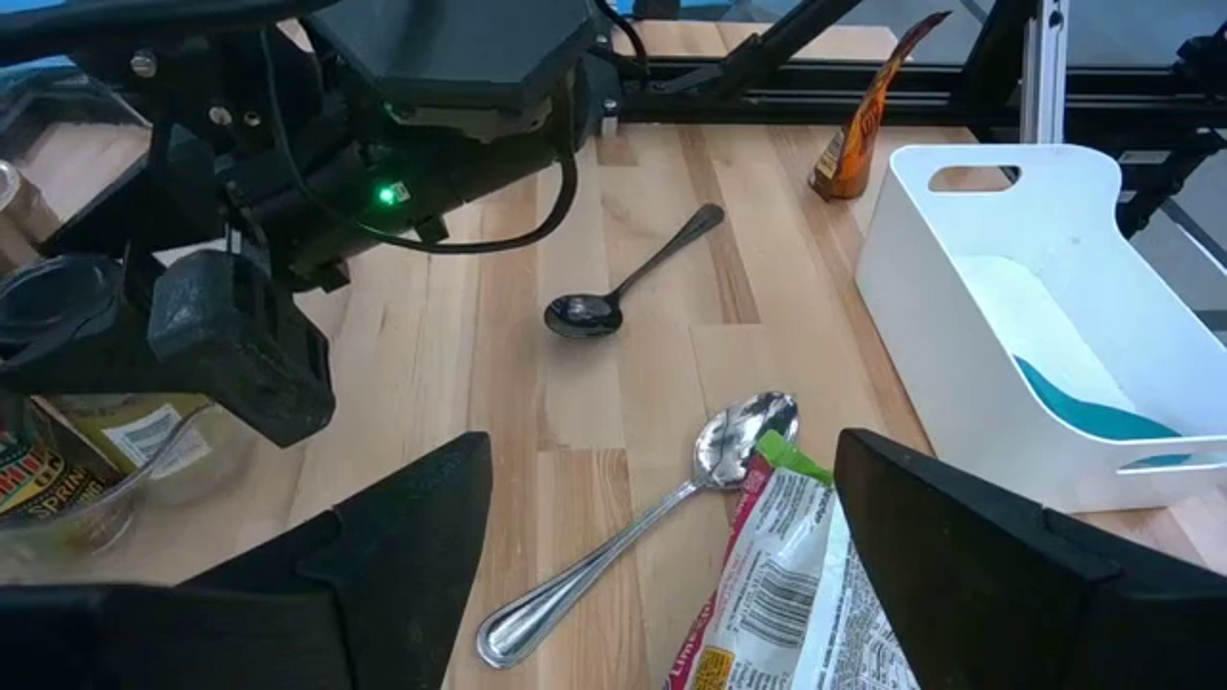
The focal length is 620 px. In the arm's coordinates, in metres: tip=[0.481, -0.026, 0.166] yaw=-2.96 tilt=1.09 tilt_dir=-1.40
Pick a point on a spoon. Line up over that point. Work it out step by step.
Spoon: pixel (643, 518)
Going straight down, the gripper lands: below the picture
Error right in the picture ≈ 0.005 m
Error up in the picture ≈ 0.074 m
Picture right, in the arm's axes = (cos(yaw), sin(yaw)) = (cos(-2.96), sin(-2.96)) = (-0.984, -0.181)
Picture up, in the arm's axes = (-sin(yaw), cos(yaw)) = (0.181, -0.984)
Move = error right · picture right + error up · picture up = 0.005 · (-0.984, -0.181) + 0.074 · (0.181, -0.984) = (0.008, -0.074) m
Goal = tip + move = (0.481, -0.026) + (0.008, -0.074) = (0.489, -0.100) m
Length of the move = √(0.008² + (-0.074)²) = 0.074 m
Lined up already (within 0.02 m)? 0.074 ≥ 0.02, so no
